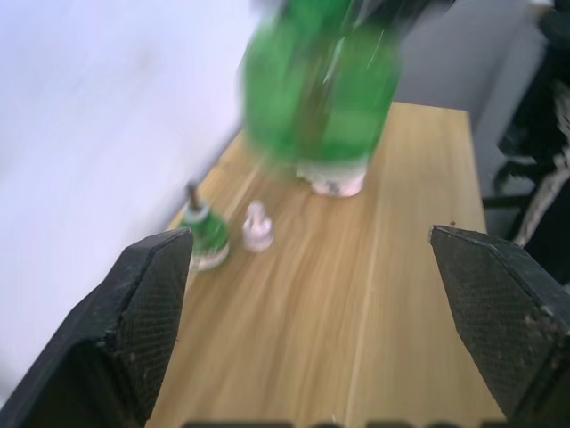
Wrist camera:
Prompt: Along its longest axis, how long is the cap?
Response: 44 millimeters

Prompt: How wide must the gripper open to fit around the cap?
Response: 25 millimeters

